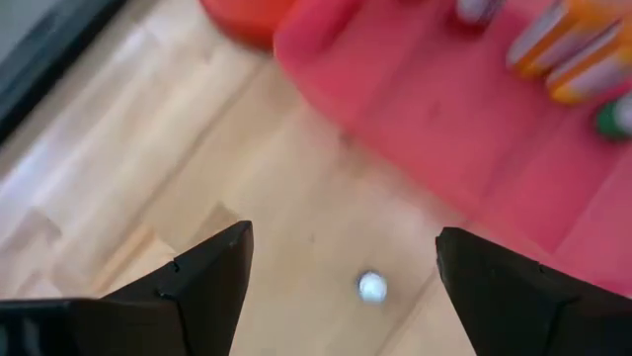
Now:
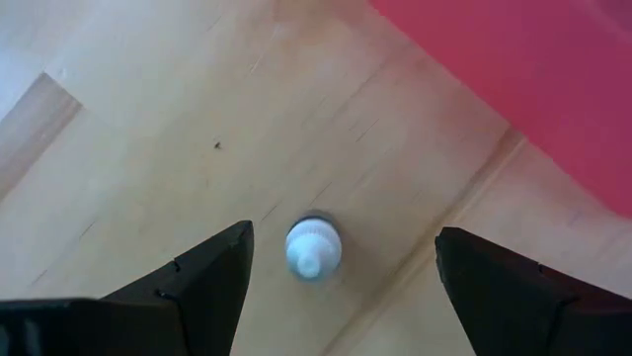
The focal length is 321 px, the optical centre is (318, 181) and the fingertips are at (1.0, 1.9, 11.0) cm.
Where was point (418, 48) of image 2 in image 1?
[410, 180]
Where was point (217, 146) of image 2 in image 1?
[312, 239]
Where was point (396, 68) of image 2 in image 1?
[400, 193]
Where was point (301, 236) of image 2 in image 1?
[367, 282]
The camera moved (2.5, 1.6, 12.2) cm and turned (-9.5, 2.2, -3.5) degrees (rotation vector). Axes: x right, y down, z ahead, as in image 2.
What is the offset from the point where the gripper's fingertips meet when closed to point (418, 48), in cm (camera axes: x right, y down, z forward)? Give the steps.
Same point in image 1: (410, 180)
Lens distortion: small
Corrected for the turn = (410, 180) rotated by (9.5, -2.2, 3.5) degrees = (399, 132)
Parallax in y = 132 - 48 = 84 px
Pixels from centre = 132 - 181 = -49 px
Depth = (focal length × move down - pixels from centre × move ahead) / parallax = (321 × 1.6 - (-49) × 12.2) / 84 = (513.6 - (-597.8)) / 84 = 1111.4 / 84 = 13.2 cm
Right of the camera = (x - centre x) × depth / focal length = (418 - 318) × 13.2 / 321 = 4.1 cm
Down from the camera = (y - centre y) × depth / focal length = (48 - 181) × 13.2 / 321 = -5.5 cm
From the fingertips = (right, down, depth) - fingertips = (4.1, -5.5, 13.2) - (1.0, 1.9, 11.0) = (3.1, -7.4, 2.2) cm
Between the fingers? no
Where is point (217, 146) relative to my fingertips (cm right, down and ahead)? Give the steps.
Same point in image 1: (312, 239)
Lens distortion: small
Corrected for the turn = (312, 239) rotated by (9.5, -2.2, 3.5) degrees = (298, 184)
Parallax in x = 298 - 217 = 81 px
Pixels from centre = 298 - 318 = -20 px
Depth = (focal length × move right - pixels from centre × move ahead) / parallax = (321 × 2.5 - (-20) × 12.2) / 81 = (802.5 - (-244)) / 81 = 1046.5 / 81 = 12.9 cm
Right of the camera = (x - centre x) × depth / focal length = (217 - 318) × 12.9 / 321 = -4.1 cm
Down from the camera = (y - centre y) × depth / focal length = (146 - 181) × 12.9 / 321 = -1.4 cm
From the fingertips = (right, down, depth) - fingertips = (-4.1, -1.4, 12.9) - (1.0, 1.9, 11.0) = (-5.1, -3.3, 1.9) cm
Between the fingers? no
